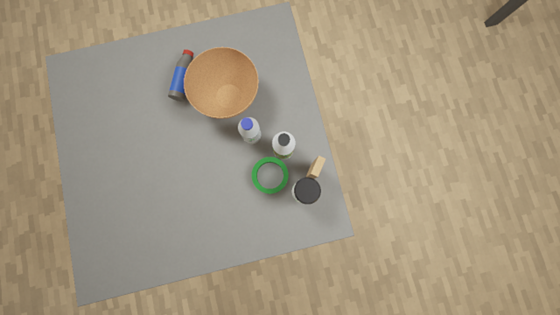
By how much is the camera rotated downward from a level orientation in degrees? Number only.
82

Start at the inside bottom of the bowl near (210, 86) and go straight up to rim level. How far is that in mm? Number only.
104

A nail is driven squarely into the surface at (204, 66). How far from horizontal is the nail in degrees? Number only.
24

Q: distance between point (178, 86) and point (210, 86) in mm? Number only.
90

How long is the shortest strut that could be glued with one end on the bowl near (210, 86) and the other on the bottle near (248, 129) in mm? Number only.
15

